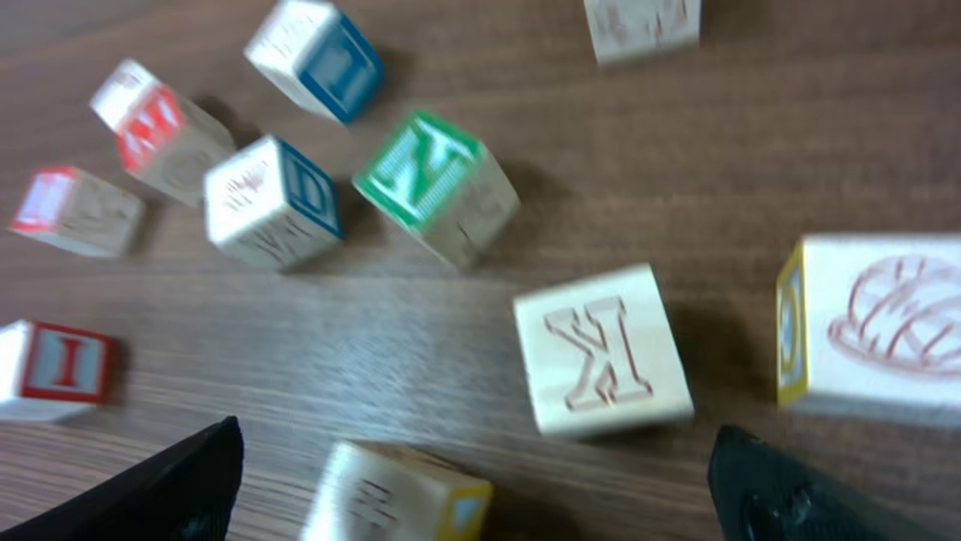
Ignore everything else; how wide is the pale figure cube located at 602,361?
About 2.9 cm.
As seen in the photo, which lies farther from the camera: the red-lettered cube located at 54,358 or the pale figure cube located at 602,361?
The red-lettered cube.
